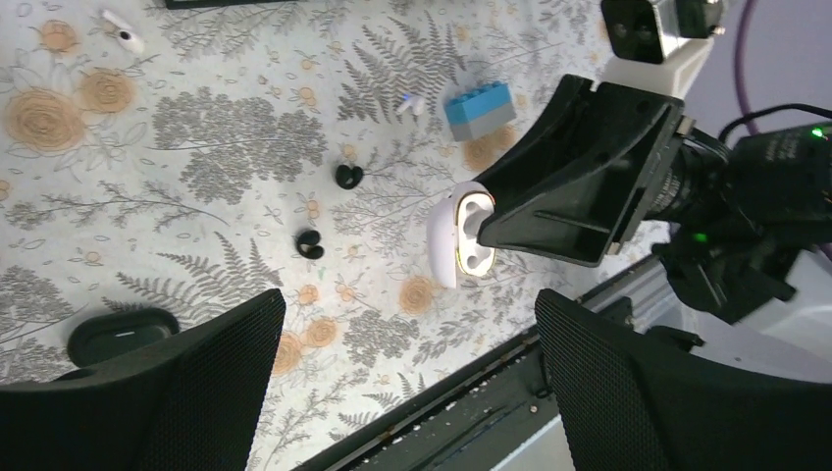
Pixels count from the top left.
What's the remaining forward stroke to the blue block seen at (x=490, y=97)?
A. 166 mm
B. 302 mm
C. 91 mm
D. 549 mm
B

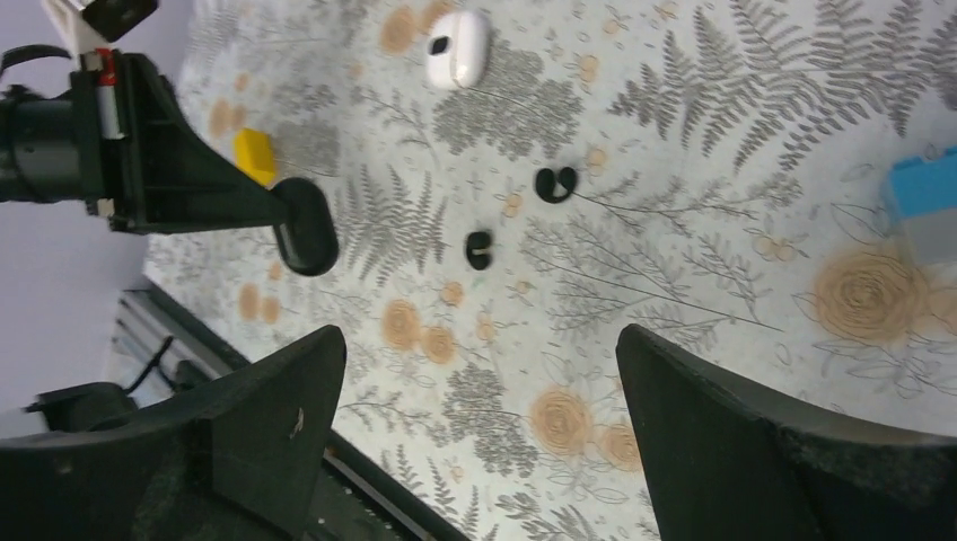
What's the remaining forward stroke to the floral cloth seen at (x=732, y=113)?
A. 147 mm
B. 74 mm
A

